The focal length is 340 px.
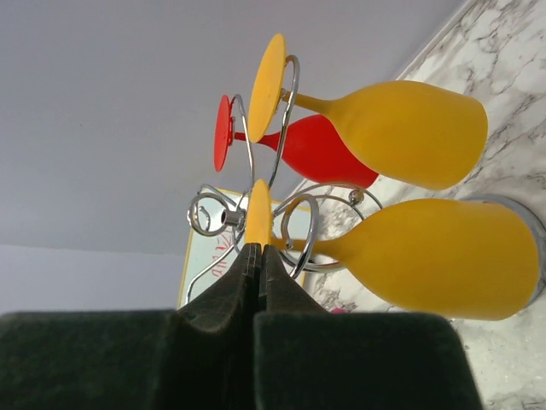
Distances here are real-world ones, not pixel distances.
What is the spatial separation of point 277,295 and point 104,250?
3.559 feet

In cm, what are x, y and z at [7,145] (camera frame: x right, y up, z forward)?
(-49.0, 11.3, 60.3)

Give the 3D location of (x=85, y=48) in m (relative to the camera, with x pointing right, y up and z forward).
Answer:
(-0.272, 0.228, 0.473)

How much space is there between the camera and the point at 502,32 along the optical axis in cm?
43.8

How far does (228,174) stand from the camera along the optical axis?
788mm

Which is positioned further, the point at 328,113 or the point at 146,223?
the point at 146,223

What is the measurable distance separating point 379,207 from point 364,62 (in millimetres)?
253

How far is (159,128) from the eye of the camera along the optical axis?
629 millimetres

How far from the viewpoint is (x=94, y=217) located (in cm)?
85.3

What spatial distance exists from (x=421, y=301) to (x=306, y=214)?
1.698ft

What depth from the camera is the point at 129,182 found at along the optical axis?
0.752 meters

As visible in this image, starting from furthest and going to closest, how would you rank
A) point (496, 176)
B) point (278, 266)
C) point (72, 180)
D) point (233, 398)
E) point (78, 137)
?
point (72, 180) > point (78, 137) > point (496, 176) > point (278, 266) > point (233, 398)

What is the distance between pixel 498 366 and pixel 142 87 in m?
0.630

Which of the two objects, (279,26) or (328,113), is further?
(279,26)

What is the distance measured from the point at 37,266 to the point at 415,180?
1048 millimetres

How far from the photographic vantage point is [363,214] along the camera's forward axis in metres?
0.626

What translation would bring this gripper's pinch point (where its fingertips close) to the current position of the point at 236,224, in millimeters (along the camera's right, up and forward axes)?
(-25, 6, 119)

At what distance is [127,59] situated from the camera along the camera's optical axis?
499mm

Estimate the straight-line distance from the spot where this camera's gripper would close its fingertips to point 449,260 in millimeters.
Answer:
123

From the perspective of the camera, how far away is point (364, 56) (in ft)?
1.852

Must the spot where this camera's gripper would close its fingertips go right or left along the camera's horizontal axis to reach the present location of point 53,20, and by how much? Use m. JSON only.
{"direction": "left", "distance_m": 0.288}

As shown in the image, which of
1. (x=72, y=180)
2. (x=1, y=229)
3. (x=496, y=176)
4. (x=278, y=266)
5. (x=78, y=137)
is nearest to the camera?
(x=278, y=266)

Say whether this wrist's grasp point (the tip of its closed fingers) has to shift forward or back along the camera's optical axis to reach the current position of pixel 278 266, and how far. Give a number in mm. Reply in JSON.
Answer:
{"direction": "back", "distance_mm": 37}

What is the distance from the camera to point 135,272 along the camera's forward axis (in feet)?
3.445

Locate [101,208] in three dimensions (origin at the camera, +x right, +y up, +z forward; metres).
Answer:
(-0.432, -0.003, 0.828)

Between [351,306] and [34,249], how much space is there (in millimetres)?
901

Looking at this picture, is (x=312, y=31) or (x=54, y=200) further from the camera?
(x=54, y=200)
